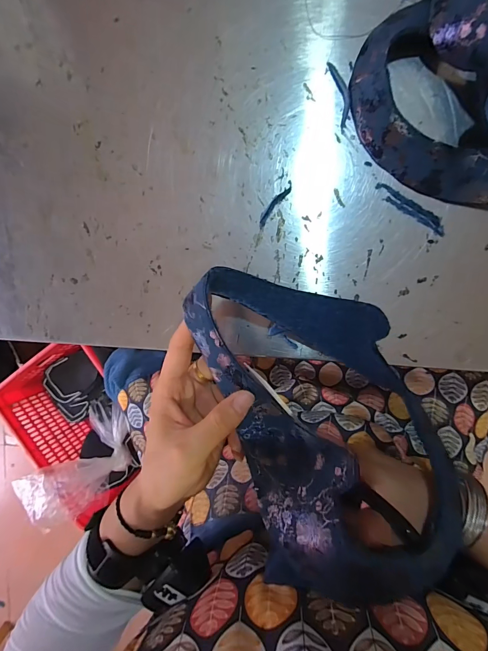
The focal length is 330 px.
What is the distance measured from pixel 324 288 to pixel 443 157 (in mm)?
136

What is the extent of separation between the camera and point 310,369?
0.528 metres

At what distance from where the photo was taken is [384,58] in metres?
0.258

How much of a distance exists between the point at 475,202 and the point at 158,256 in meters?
0.276

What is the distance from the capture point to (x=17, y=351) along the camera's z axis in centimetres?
107.7

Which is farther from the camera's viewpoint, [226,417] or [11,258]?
[11,258]

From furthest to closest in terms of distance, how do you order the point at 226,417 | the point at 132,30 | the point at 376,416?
the point at 376,416 > the point at 132,30 > the point at 226,417

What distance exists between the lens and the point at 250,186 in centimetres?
29.9

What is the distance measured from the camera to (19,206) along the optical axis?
12.96 inches

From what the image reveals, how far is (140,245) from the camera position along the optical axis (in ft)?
1.034

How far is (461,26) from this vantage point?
0.241m

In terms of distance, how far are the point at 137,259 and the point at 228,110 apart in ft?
0.512

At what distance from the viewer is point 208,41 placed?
11.58 inches

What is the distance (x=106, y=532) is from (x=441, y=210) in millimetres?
378

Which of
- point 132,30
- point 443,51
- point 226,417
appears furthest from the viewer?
point 132,30

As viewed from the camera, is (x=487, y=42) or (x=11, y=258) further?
(x=11, y=258)

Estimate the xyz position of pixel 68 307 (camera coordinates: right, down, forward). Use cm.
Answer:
(-17.4, -1.8, 32.9)

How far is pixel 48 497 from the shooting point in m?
0.941

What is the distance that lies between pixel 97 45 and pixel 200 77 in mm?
103

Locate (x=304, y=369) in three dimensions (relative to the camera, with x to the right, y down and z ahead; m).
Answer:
(0.096, 0.070, 0.530)

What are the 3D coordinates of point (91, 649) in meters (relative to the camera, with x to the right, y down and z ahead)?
(-0.126, 0.268, 0.275)

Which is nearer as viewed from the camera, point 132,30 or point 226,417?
point 226,417

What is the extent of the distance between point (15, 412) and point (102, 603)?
96.1 centimetres
